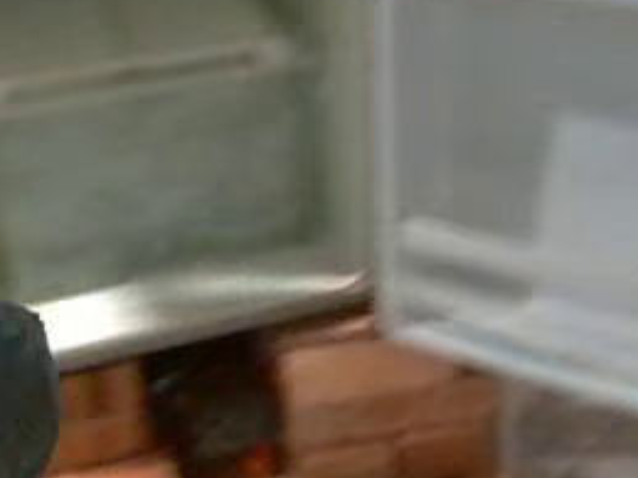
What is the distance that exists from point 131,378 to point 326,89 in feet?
1.176

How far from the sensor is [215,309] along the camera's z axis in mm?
1025

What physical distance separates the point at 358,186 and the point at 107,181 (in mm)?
248

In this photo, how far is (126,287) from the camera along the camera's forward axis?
1.063 metres

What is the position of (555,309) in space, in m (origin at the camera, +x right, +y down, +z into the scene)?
(0.198, 0.060, 0.851)

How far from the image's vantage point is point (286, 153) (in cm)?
104.7

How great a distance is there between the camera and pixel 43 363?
99 millimetres

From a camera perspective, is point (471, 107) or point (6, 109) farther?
point (6, 109)

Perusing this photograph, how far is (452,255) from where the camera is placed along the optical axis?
0.854 m

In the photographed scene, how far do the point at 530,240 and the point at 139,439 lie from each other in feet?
1.634

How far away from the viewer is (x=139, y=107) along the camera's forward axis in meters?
0.964

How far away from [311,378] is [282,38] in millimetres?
334

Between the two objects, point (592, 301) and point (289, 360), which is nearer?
point (592, 301)

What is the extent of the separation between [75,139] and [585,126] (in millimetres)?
473

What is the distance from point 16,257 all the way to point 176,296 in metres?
0.166

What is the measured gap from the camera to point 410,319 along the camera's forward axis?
2.954 feet

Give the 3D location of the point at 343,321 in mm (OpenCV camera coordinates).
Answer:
(24, 89, 1070)

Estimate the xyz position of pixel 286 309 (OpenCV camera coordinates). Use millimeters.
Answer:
(-35, 74, 1042)

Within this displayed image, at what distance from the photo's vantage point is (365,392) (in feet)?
3.214

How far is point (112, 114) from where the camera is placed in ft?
3.151

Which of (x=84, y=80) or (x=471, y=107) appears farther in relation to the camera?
(x=84, y=80)
